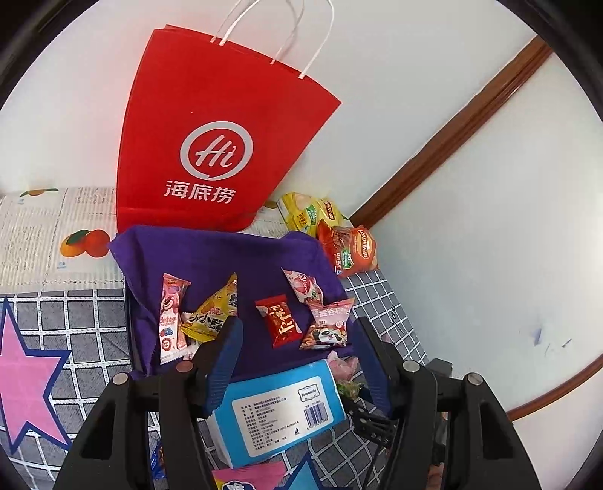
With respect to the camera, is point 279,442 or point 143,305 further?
point 143,305

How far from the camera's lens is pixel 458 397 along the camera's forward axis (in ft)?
0.189

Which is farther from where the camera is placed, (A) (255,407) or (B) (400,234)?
(B) (400,234)

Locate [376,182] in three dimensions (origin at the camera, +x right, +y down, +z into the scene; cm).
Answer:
(23.8, -23.8, 64.1)

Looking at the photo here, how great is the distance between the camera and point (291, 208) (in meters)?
0.471

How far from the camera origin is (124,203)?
22.7 centimetres

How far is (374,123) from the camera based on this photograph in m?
0.419

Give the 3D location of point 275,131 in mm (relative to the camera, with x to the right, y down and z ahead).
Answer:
(-25, -148, 234)

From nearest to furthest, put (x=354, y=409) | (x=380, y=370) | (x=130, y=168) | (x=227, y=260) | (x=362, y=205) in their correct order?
1. (x=380, y=370)
2. (x=130, y=168)
3. (x=354, y=409)
4. (x=227, y=260)
5. (x=362, y=205)

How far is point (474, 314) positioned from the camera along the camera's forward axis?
0.516 metres

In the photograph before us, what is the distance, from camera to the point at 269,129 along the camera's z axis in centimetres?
22.8

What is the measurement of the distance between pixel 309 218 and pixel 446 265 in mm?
443

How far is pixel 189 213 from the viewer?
0.295 metres

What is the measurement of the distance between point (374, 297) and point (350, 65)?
0.484 metres

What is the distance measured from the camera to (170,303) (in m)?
0.228

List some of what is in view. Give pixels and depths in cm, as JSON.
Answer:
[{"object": "purple cloth", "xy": [234, 264], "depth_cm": 34.3}, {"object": "red paper bag", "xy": [211, 124], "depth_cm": 19.4}]

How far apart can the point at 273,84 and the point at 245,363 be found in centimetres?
31.5
